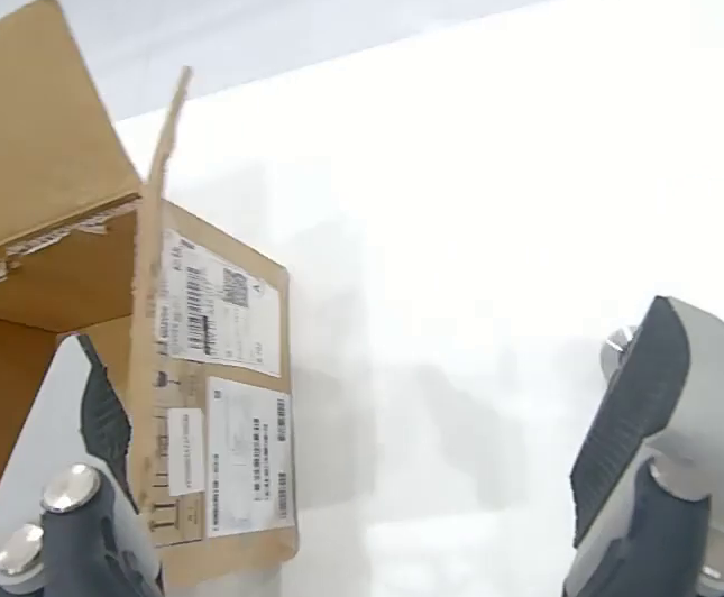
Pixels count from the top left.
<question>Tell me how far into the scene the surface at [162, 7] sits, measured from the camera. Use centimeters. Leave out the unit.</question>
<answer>180.2</answer>
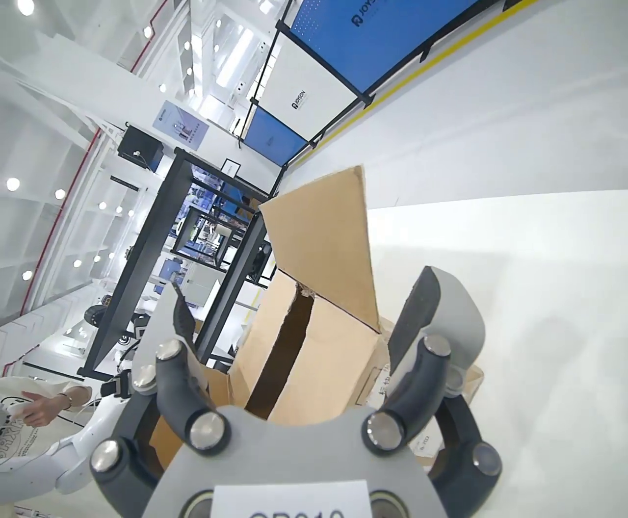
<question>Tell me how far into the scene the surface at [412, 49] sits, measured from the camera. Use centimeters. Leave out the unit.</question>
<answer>183.6</answer>
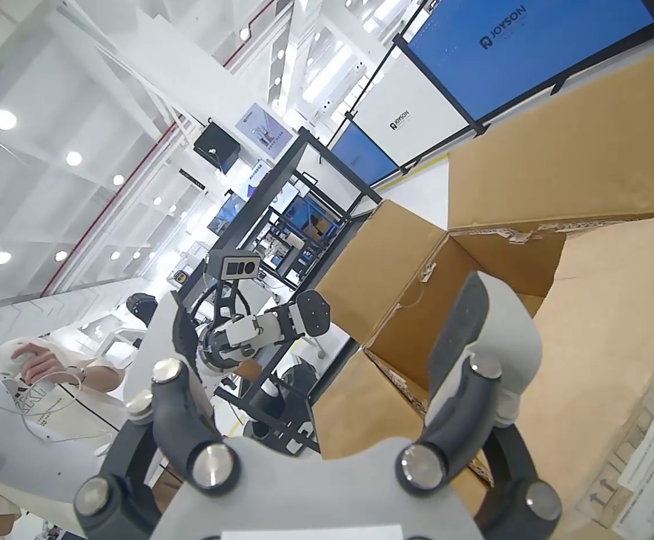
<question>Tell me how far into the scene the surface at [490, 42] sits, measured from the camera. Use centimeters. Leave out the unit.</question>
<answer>195.7</answer>
